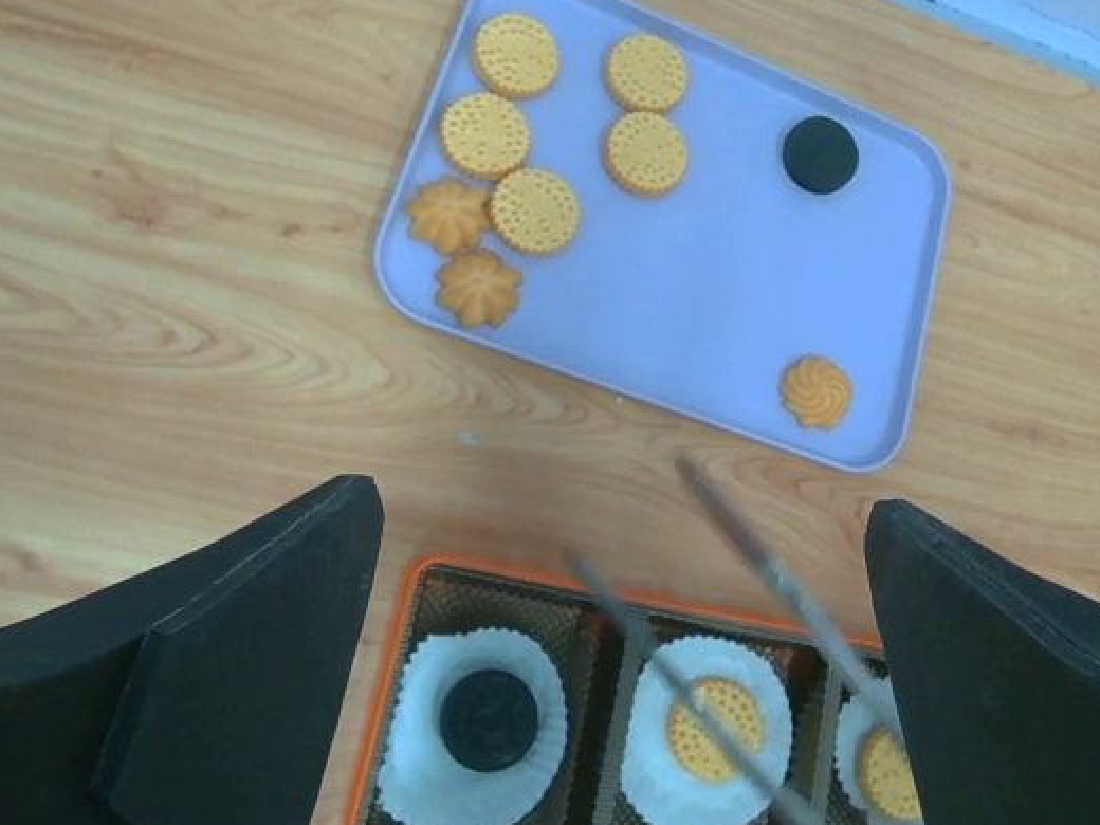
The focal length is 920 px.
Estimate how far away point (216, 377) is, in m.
0.431
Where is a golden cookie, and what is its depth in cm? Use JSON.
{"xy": [485, 134], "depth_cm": 48.2}
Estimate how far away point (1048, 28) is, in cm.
62.4
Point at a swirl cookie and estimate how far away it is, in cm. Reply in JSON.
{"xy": [815, 383], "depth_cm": 51.0}
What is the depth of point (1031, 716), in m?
0.088
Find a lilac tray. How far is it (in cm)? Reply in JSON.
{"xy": [741, 276], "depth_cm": 52.0}
